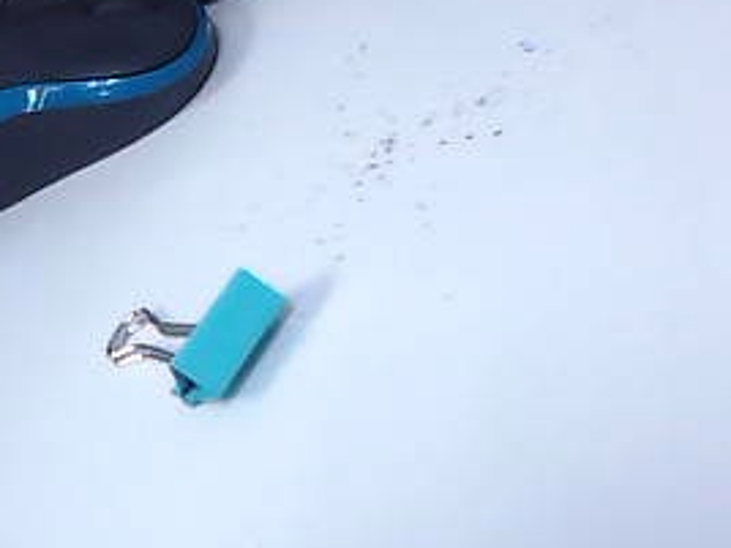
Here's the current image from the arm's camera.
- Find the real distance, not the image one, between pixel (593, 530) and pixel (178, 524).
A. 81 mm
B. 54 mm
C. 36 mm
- A. 81 mm
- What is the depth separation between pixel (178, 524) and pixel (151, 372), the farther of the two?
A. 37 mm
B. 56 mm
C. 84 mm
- A. 37 mm
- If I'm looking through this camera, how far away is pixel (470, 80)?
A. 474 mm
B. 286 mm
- B. 286 mm
